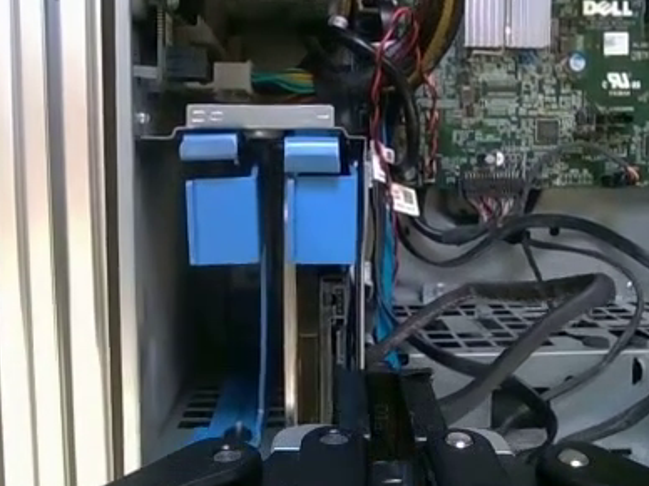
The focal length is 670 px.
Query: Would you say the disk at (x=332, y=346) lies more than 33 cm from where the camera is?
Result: No.
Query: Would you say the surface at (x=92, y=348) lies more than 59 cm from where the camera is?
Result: No.
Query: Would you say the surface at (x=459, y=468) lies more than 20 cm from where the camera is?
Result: No.
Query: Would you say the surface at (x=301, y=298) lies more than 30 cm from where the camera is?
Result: No.
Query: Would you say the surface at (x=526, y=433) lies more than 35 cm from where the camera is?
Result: No.
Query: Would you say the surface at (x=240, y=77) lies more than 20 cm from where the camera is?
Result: Yes.
